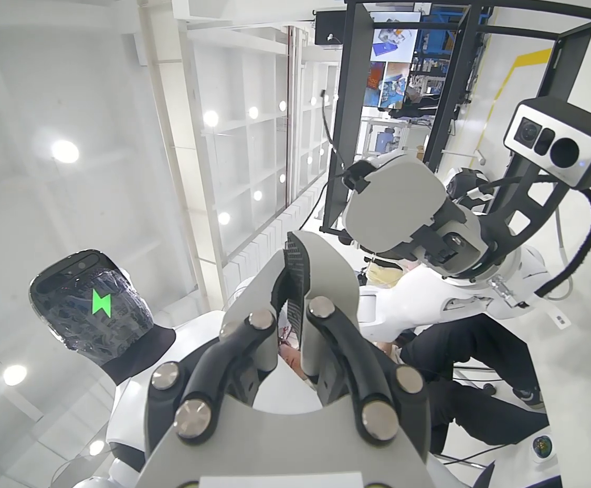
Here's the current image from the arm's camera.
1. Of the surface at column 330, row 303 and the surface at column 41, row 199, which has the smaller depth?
The surface at column 330, row 303.
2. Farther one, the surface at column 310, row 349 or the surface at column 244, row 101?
The surface at column 244, row 101.
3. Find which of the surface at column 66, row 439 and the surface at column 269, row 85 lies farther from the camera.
The surface at column 269, row 85.
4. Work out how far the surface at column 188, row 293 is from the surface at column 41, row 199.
2.16 m.
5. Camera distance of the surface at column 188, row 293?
3.80 m.
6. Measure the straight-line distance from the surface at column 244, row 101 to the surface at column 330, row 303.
4.18 m.
